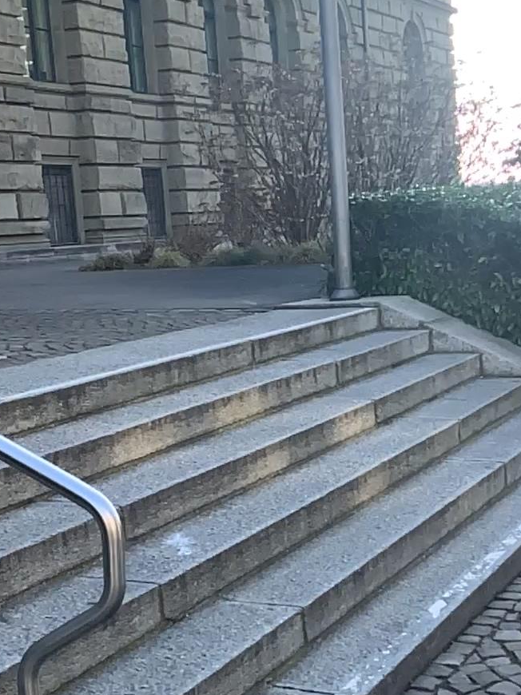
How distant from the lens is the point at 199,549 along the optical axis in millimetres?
4297

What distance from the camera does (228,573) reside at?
432cm

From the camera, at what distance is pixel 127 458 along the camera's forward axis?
4823 millimetres

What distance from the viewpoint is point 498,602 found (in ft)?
15.0

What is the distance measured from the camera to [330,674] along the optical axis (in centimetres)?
382
